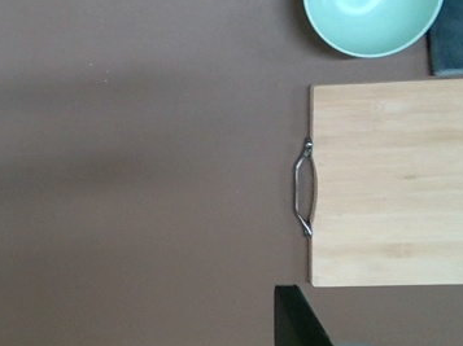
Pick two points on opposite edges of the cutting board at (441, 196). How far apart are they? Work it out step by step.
Physical size: about 23.4 cm
Endpoints: (439, 80), (443, 283)
Size in the image = sqrt((443 - 439)^2 + (283 - 80)^2) = 203 px
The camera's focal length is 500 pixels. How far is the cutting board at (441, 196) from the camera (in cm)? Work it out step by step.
Distance from the camera = focal length * physical size / size in the image = 500 * 23.4 / 203 = 57.6 cm
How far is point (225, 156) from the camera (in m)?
0.568
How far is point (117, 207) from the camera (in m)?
0.586
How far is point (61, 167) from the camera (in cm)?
58.1
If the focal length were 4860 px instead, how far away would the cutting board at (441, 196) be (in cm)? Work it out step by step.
Distance from the camera = focal length * physical size / size in the image = 4860 * 23.4 / 203 = 560.2 cm
